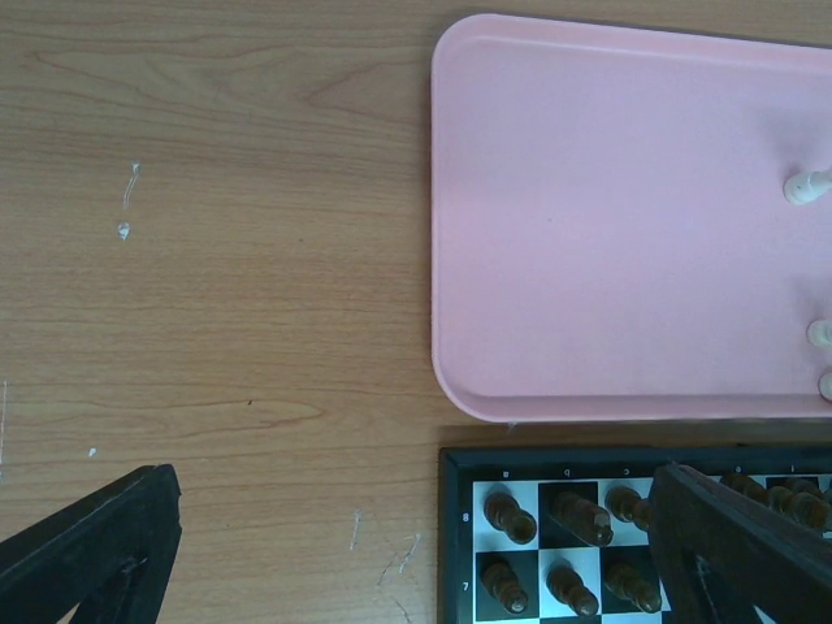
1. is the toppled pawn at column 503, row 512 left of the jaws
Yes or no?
no
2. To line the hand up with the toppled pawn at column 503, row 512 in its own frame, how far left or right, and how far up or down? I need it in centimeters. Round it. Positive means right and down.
[+4, +11]
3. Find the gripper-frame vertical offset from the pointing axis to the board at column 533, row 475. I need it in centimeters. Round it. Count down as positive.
+10
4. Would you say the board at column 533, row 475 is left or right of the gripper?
right
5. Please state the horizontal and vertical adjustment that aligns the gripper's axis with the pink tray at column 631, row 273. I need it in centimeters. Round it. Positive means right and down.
[+12, +3]
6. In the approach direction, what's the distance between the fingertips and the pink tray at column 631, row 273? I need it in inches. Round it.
8
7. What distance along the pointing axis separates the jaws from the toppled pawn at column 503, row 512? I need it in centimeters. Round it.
10
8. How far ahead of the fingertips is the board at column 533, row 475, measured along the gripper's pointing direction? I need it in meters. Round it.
0.12
